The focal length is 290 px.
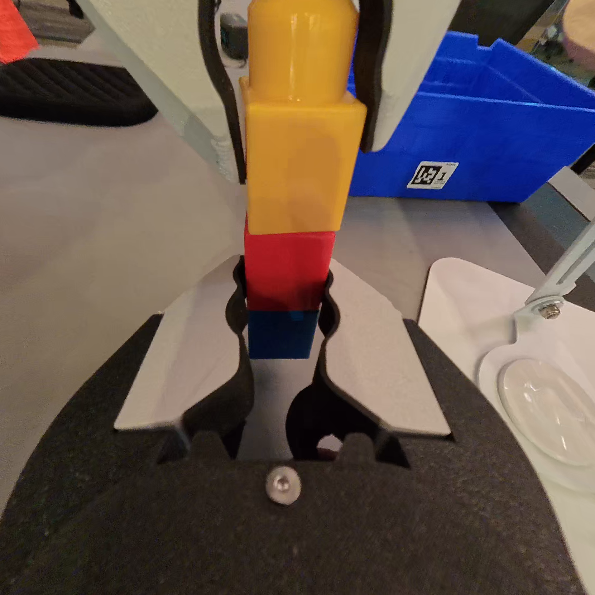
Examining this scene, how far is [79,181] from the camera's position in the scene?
24.8cm

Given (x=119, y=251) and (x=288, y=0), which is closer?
(x=288, y=0)

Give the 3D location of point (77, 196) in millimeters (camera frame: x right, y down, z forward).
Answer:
(-193, -89, 237)

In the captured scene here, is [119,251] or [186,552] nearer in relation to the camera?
[186,552]

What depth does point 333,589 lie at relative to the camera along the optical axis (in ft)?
0.135

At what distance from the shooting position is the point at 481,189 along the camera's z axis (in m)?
0.317

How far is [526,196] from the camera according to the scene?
1.107ft

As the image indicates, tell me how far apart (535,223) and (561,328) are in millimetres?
148

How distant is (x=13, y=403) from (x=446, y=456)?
0.202m

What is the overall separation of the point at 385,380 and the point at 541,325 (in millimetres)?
229

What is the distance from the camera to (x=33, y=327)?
17.0 centimetres

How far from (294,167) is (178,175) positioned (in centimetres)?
24.8

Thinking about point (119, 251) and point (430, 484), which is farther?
point (119, 251)

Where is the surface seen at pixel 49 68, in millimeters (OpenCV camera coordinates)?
(-298, -275, 316)

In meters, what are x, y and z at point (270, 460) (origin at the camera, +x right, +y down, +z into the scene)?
(-0.015, 0.086, 0.156)

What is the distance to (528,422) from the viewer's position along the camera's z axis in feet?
0.603

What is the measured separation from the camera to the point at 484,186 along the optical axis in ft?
1.033

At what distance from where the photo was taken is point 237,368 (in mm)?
74

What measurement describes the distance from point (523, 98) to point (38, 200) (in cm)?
51.7

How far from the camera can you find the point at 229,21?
56.3cm

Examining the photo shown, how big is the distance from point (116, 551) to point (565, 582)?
66 mm
